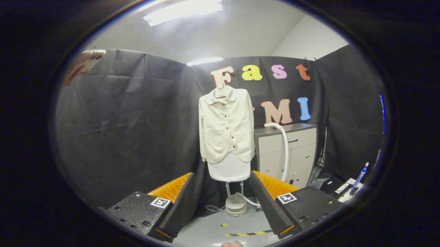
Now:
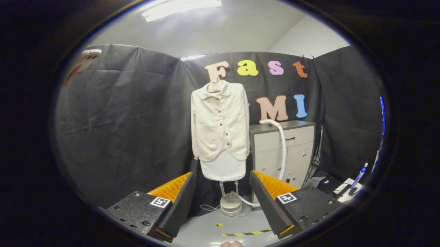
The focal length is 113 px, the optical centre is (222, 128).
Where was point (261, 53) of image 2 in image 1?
[264, 57]
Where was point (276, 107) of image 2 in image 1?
[280, 110]
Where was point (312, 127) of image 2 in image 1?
[314, 129]
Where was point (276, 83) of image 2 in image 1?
[279, 86]
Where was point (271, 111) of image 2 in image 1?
[276, 114]
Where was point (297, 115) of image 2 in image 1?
[301, 118]
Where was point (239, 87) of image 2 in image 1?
[244, 93]
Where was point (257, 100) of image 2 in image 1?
[262, 104]
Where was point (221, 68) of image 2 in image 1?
[226, 73]
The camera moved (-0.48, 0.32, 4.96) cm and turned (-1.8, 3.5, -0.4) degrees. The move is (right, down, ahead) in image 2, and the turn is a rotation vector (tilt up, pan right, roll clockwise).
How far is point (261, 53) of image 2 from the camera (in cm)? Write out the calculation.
Match in image 1: (264, 57)
Lens distortion: too large to triangulate
Estimated depth: about 97.5 cm
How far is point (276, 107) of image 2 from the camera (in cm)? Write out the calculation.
Match in image 1: (280, 110)
Lens distortion: too large to triangulate
Estimated depth: about 105.8 cm
